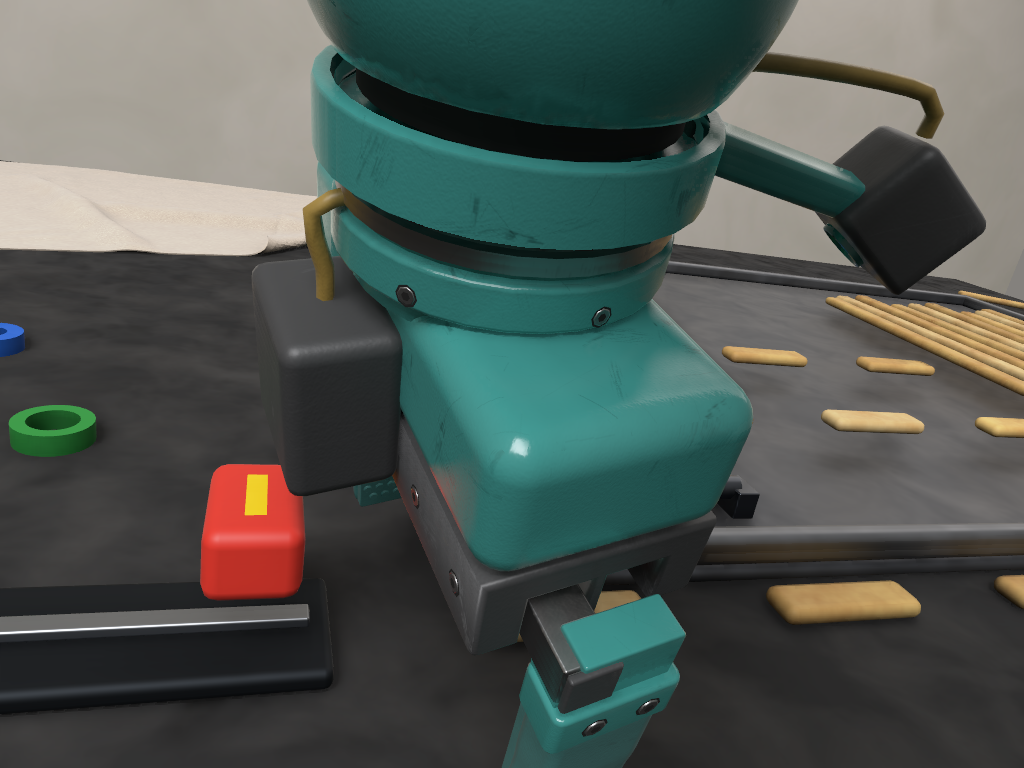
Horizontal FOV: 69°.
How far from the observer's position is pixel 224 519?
0.211 m

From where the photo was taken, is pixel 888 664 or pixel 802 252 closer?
pixel 888 664

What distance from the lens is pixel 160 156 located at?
1931 mm

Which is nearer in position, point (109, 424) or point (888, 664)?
point (888, 664)

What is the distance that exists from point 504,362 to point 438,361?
1.1cm

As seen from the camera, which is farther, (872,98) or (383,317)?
(872,98)

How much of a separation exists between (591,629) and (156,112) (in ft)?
6.948

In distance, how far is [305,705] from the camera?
0.226 m

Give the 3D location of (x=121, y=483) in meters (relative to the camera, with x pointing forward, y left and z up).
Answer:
(0.321, 0.167, -0.043)

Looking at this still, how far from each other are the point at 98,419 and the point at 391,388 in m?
0.298

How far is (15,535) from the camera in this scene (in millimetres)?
277

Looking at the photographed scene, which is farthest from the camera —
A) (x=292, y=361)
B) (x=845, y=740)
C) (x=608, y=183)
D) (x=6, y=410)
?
(x=6, y=410)

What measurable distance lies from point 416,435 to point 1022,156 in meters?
3.265

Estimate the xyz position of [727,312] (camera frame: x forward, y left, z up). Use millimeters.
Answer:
(812, -234, 78)

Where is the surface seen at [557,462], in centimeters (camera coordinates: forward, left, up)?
(10.4, -0.6, -1.1)

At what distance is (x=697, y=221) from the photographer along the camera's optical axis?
7.969 feet

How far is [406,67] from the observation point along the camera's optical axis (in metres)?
0.096

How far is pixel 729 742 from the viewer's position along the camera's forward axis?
9.45 inches

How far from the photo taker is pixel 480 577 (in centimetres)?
11.7

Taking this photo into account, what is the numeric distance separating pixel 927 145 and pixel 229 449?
0.319 metres

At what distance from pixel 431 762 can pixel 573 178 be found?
0.179 meters

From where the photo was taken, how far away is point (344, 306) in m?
0.135

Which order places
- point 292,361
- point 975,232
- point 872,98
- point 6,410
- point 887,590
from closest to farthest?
point 292,361 → point 975,232 → point 887,590 → point 6,410 → point 872,98
